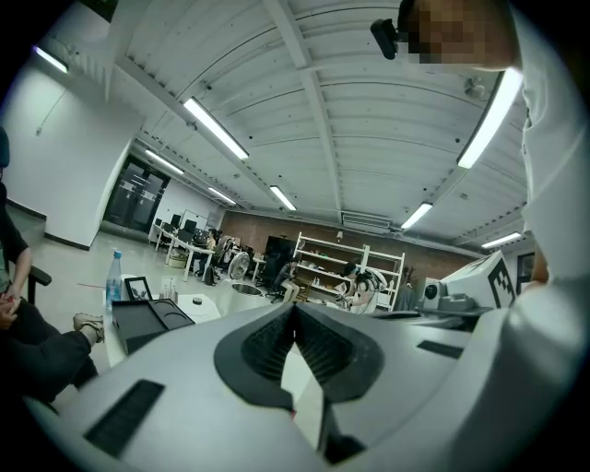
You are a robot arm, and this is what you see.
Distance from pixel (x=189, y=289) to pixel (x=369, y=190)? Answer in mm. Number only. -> 4074
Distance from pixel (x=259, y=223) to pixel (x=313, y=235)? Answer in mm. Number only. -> 2146
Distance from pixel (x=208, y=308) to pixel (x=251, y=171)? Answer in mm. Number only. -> 3204
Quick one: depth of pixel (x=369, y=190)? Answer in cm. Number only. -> 261.3
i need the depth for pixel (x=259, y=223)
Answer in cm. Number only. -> 523.8
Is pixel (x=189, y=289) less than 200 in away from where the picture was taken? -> yes
